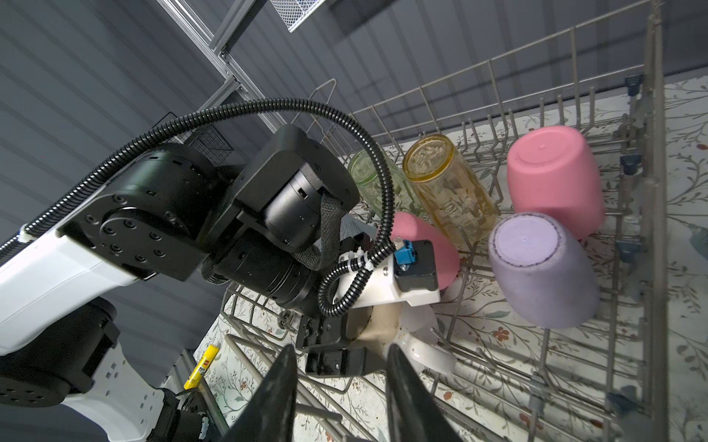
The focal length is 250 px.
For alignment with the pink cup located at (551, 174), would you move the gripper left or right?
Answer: Right
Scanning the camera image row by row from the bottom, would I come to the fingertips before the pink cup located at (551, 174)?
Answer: Yes
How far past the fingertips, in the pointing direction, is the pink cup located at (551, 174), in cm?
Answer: 15.3cm
